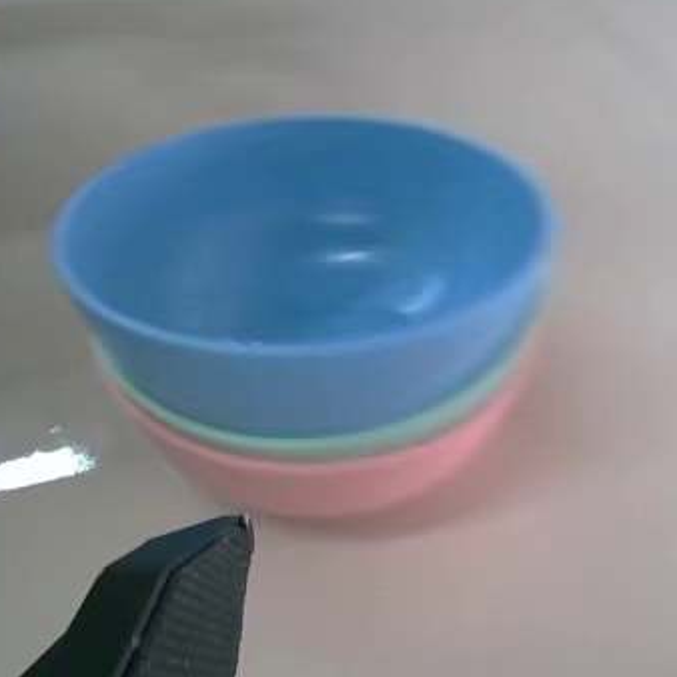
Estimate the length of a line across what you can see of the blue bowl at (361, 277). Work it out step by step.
True span ≈ 13.3 cm
Opposite edges: (63, 277), (543, 277)
Span in pixels = 543 − 63 = 480 px
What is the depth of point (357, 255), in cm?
28.8
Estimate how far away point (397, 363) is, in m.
0.196
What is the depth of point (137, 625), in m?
0.069
